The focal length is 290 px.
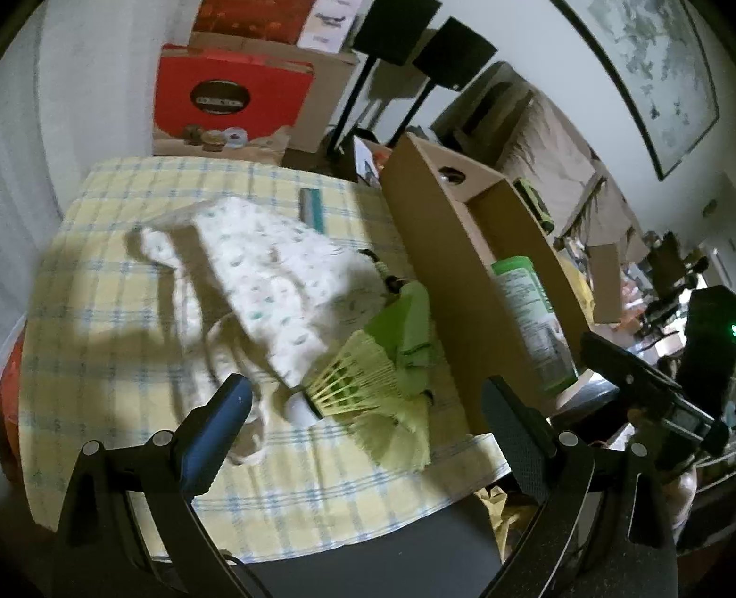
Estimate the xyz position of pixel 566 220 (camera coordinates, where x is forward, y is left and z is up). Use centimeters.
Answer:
(104.4, -88.8, 34.9)

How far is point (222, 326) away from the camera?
0.685 ft

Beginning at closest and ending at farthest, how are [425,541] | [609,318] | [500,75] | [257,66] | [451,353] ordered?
[425,541]
[451,353]
[257,66]
[500,75]
[609,318]

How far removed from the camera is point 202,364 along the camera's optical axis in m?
0.189

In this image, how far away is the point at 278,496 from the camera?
16.5 centimetres

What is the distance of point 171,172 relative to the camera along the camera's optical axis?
25.0cm

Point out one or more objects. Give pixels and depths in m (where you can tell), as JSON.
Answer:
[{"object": "teal stick", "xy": [312, 209], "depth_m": 0.310}, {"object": "white patterned cloth", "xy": [269, 270], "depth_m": 0.200}, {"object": "yellow-green shuttlecock", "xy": [362, 383], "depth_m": 0.196}, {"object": "box", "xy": [442, 255], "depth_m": 0.301}, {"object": "yellow checked tablecloth", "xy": [108, 349]}, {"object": "green cloth", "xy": [409, 322], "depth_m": 0.244}]

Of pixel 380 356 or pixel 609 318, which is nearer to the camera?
pixel 380 356

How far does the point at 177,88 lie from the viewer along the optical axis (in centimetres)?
33.4

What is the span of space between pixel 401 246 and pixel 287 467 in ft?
0.910

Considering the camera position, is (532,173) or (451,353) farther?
(532,173)

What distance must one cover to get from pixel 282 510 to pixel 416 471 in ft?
0.388

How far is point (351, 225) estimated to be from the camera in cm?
33.4

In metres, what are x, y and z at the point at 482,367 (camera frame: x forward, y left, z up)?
(0.259, -0.110, -0.066)

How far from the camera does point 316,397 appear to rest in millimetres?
194

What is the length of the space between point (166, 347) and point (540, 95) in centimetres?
117.4

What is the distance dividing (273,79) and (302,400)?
1.710 ft

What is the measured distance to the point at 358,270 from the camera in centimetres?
26.1
